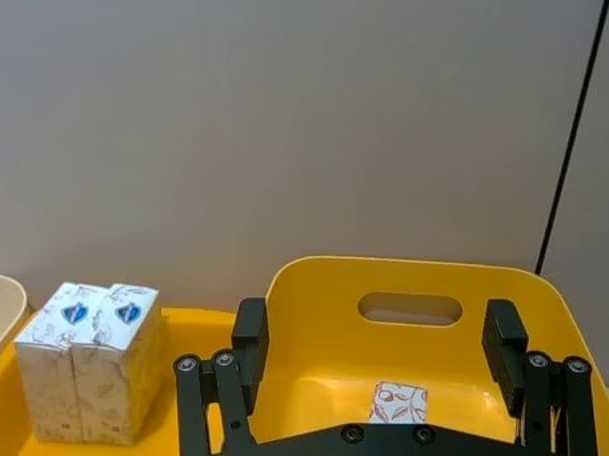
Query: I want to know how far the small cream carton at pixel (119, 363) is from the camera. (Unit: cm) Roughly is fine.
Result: around 33cm
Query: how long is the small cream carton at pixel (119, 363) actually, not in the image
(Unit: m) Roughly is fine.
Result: around 0.11m
